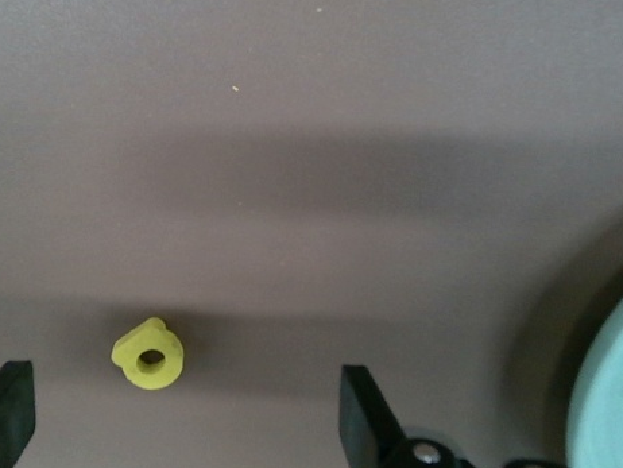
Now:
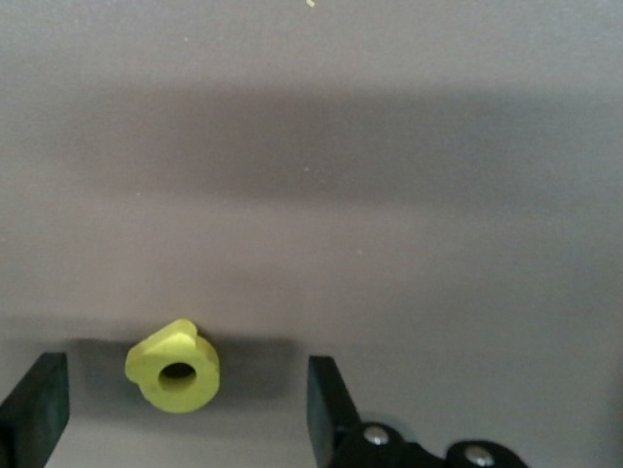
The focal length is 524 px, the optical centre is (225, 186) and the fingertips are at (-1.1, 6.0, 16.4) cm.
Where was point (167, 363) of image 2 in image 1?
[142, 351]
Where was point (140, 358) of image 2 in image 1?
[122, 348]
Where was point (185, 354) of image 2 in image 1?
[156, 343]
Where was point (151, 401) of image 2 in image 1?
[131, 380]
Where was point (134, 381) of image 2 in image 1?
[118, 364]
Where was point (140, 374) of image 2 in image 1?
[123, 359]
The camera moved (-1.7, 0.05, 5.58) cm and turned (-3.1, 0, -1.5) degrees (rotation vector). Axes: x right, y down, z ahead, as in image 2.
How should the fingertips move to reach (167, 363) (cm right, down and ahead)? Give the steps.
In image 1: (142, 351)
Lens distortion: small
With the camera's turn undone = (142, 351) rotated by (3.1, 0, 1.5) degrees = (139, 318)
Shift in y = 318 - 363 = -45 px
Pixels from centre = 318 - 186 = 132 px
Depth = (focal length · move down - pixels from centre · move ahead) / shift = (524 · 0.05 - 132 · 5.58) / (-45) = (26.2 - 736.56) / (-45) = -710.36 / (-45) = 15.8 cm
Right of the camera = (x - centre x) · depth / focal length = (167 - 225) · 15.8 / 524 = -1.7 cm
Down from the camera = (y - centre y) · depth / focal length = (363 - 186) · 15.8 / 524 = 5.3 cm
From the fingertips = (right, down, depth) - fingertips = (-1.7, 5.3, 15.8) - (-1.1, 6.0, 16.4) = (-0.6, -0.7, -0.6) cm
Between the fingers? yes
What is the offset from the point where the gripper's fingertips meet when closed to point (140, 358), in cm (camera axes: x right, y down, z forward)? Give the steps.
In image 1: (122, 348)
Lens distortion: small
With the camera's turn undone = (122, 348) rotated by (3.1, 0, 1.5) degrees = (120, 315)
Shift in y = 315 - 358 = -43 px
Pixels from centre = 315 - 186 = 129 px
Depth = (focal length · move down - pixels from centre · move ahead) / shift = (524 · 0.05 - 129 · 5.58) / (-43) = (26.2 - 719.82) / (-43) = -693.62 / (-43) = 16.1 cm
Right of the camera = (x - centre x) · depth / focal length = (140 - 225) · 16.1 / 524 = -2.6 cm
Down from the camera = (y - centre y) · depth / focal length = (358 - 186) · 16.1 / 524 = 5.3 cm
From the fingertips = (right, down, depth) - fingertips = (-2.6, 5.3, 16.1) - (-1.1, 6.0, 16.4) = (-1.5, -0.7, -0.3) cm
Between the fingers? yes
